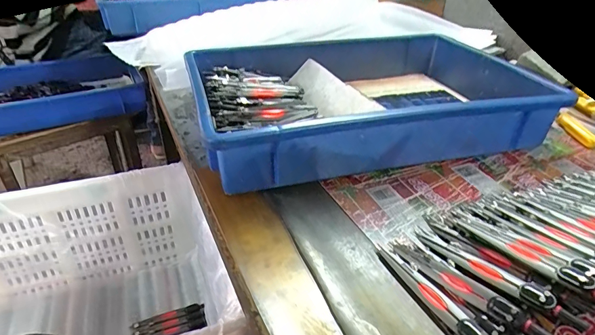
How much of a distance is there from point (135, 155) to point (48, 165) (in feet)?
2.239

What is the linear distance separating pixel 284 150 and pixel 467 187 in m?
0.202

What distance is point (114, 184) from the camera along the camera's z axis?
24.35 inches

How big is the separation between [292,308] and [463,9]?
29.54 inches

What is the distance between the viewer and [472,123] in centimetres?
43.7

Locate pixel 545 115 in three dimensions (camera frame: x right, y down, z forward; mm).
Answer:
(284, -59, 450)

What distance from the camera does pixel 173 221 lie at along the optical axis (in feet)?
2.314

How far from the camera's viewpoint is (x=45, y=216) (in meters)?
0.605

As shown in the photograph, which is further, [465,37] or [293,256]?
[465,37]

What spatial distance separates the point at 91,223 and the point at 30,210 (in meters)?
0.088

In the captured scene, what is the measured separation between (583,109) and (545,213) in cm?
30.8

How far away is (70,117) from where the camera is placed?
82.6cm

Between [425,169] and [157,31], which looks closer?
[425,169]

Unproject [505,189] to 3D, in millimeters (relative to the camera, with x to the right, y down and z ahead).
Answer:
(219, 23, 413)

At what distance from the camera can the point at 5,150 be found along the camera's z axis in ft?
2.630

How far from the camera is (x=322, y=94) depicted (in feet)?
1.782

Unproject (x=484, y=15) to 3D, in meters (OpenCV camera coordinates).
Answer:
(0.361, -0.293, 0.758)

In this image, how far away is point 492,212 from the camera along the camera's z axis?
0.360 metres

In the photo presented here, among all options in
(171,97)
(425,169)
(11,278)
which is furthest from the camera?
(11,278)

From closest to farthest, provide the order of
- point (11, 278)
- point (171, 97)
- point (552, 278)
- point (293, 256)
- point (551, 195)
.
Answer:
point (552, 278) → point (293, 256) → point (551, 195) → point (171, 97) → point (11, 278)

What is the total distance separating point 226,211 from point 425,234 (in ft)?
0.608

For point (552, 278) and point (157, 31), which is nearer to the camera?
point (552, 278)

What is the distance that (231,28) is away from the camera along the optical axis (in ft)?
2.750
